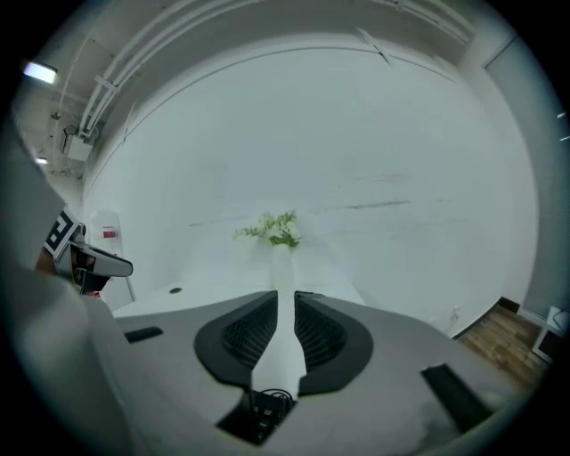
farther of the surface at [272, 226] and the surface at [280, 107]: surface at [280, 107]
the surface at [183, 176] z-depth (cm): 60.4
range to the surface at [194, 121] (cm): 60.2
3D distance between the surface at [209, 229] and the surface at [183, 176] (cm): 34.5
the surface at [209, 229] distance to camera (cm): 57.3
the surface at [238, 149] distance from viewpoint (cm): 55.1
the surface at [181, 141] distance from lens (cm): 61.6
